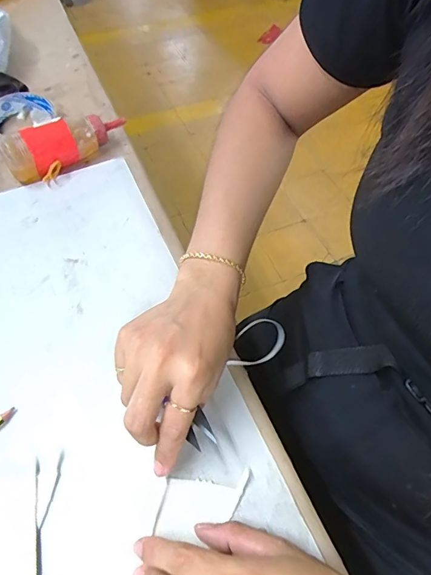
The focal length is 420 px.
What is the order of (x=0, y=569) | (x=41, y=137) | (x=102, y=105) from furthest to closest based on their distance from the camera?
(x=102, y=105), (x=41, y=137), (x=0, y=569)

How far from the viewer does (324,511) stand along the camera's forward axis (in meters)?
0.392

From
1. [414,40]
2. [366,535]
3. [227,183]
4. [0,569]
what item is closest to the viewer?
[414,40]

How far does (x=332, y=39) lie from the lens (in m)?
0.278

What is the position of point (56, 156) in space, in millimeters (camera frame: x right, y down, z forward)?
(-174, -143, 459)

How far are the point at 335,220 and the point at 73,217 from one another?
3.904 ft

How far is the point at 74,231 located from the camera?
1.432ft

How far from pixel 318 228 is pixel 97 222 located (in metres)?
1.140

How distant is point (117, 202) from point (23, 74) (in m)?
0.285

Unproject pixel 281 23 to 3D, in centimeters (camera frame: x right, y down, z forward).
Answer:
(36.8, -146.9, 230.5)

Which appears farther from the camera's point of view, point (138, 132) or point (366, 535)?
point (138, 132)

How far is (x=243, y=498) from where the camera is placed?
29.9 cm

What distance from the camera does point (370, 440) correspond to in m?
0.331

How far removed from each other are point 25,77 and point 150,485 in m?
0.554

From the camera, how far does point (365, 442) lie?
1.093ft

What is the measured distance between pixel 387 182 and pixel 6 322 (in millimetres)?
326

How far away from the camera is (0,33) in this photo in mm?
568

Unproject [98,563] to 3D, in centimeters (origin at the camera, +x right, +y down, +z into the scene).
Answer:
(-7.7, 18.1, 28.0)

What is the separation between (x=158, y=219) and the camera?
0.446 meters

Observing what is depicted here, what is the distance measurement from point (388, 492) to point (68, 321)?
302mm

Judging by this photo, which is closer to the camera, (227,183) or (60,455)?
(60,455)

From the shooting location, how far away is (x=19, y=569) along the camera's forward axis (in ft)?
0.896

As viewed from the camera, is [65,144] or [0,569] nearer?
[0,569]
